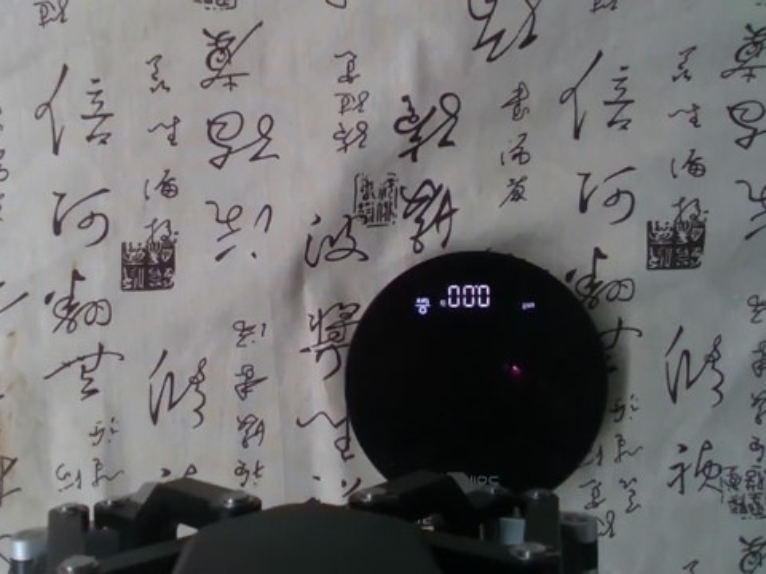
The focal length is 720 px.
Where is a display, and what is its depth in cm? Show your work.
Location: (477, 369)
Edge pixels: (349, 355), (606, 381)
Size in the image = sqrt((606 - 349)**2 + (381 - 355)**2) = 258 px
True size ~ 14.4 cm
Depth = focal length * true size / size in the image = 720 * 14.4 / 258 = 40.2 cm
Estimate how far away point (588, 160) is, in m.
0.418
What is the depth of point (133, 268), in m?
0.416
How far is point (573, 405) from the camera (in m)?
0.402
